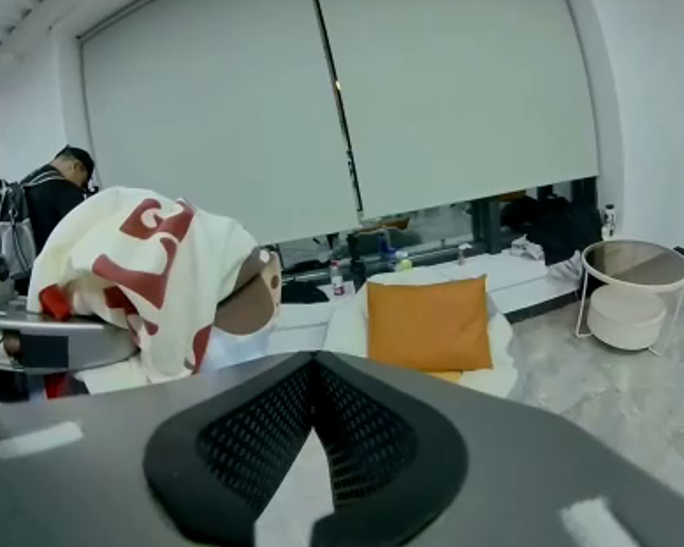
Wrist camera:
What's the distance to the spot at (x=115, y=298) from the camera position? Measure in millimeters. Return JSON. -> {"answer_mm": 119}
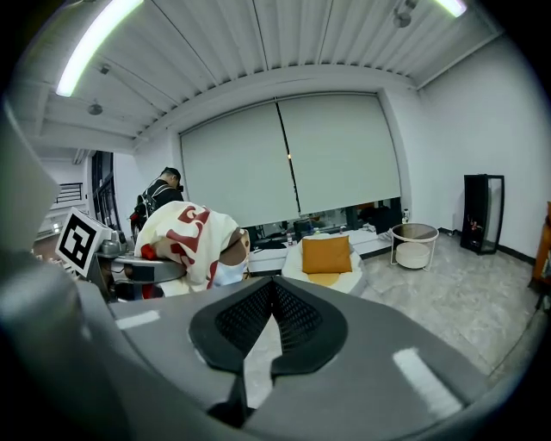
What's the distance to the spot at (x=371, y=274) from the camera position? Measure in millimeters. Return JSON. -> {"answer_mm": 1334}
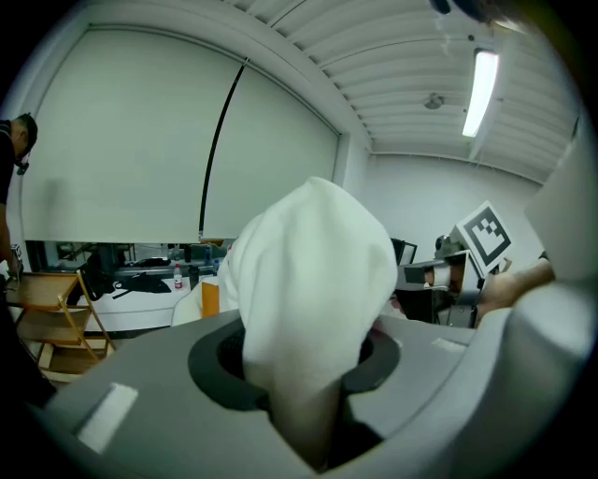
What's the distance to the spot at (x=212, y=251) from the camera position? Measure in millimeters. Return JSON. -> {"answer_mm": 1654}
